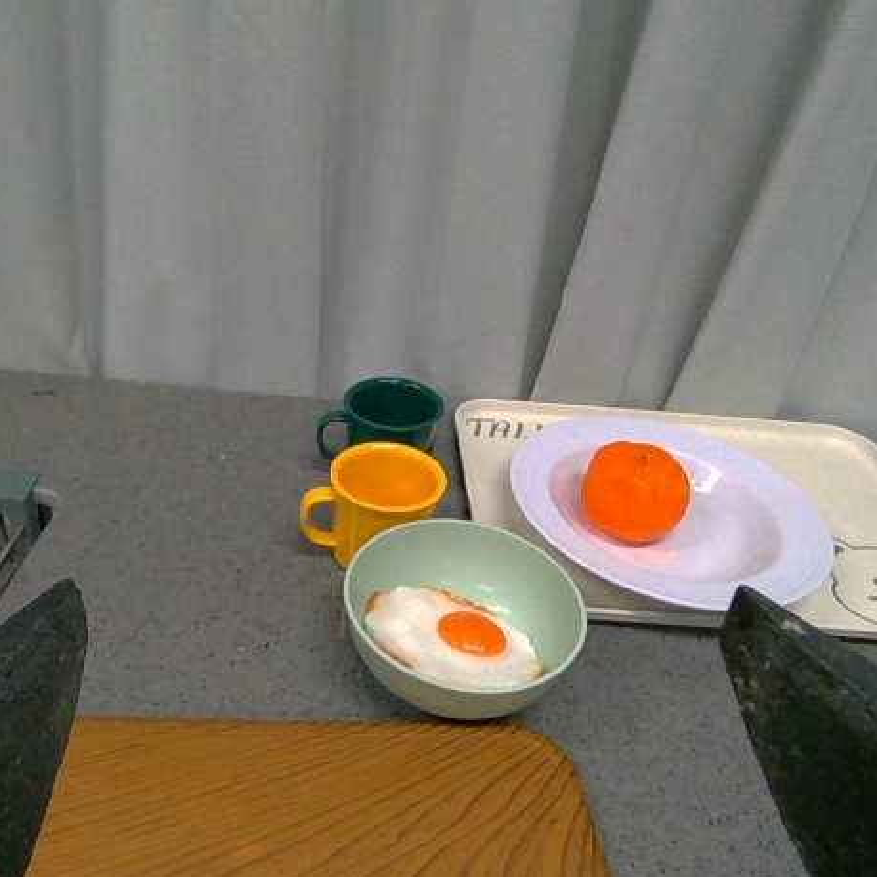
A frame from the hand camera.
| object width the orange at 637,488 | 7.2 cm |
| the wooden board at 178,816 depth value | 35.2 cm |
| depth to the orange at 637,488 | 52.7 cm |
